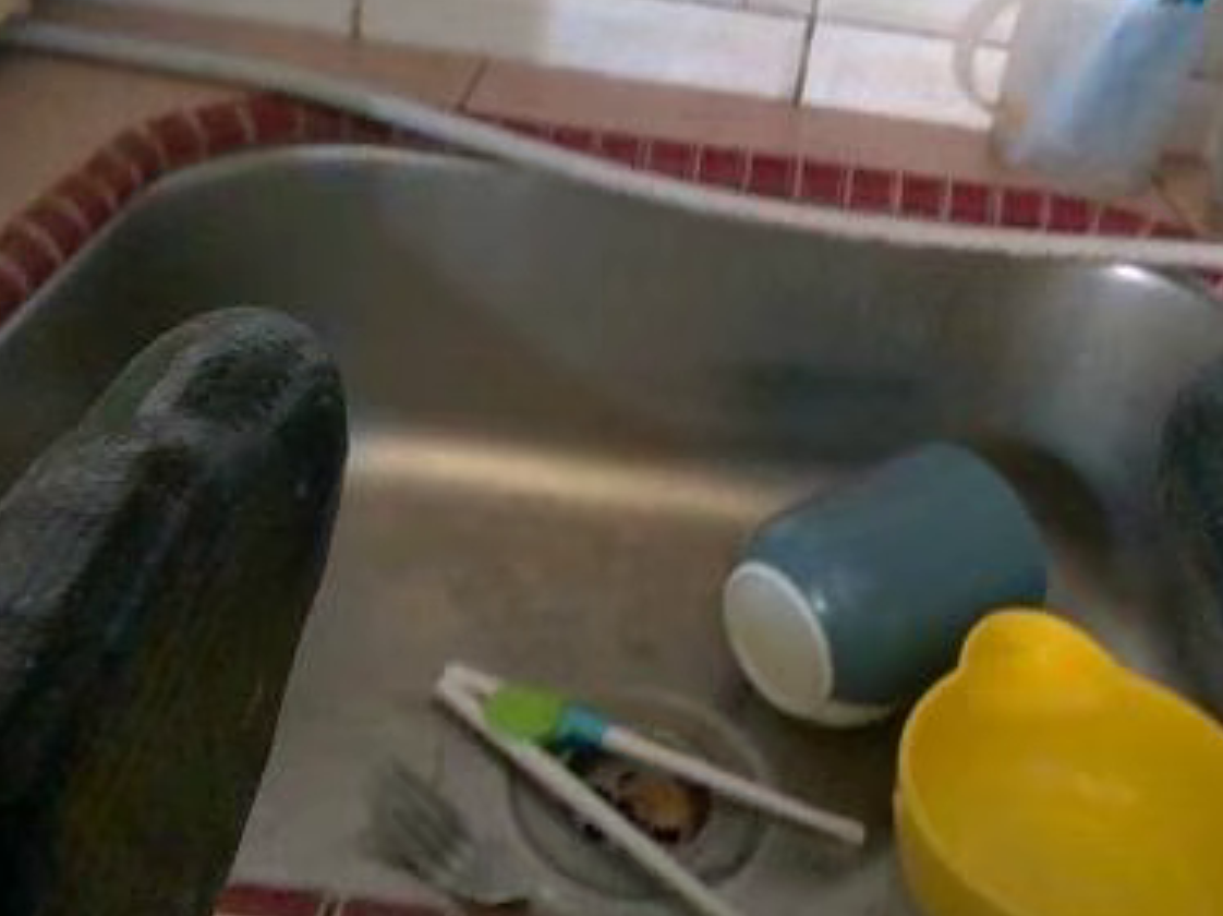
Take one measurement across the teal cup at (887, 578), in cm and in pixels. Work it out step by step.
Actual size: about 11.5 cm
Endpoints: (747, 672), (1014, 494)
Apparent size = sqrt((1014 - 747)^2 + (672 - 494)^2) = 321 px
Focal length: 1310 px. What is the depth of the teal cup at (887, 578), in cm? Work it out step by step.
Distance = focal length * actual size / apparent size = 1310 * 11.5 / 321 = 46.9 cm
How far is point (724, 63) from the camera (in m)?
0.567
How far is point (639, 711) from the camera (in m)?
0.473
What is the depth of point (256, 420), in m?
0.084
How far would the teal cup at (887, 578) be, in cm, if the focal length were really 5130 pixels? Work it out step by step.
Distance = focal length * actual size / apparent size = 5130 * 11.5 / 321 = 183.8 cm
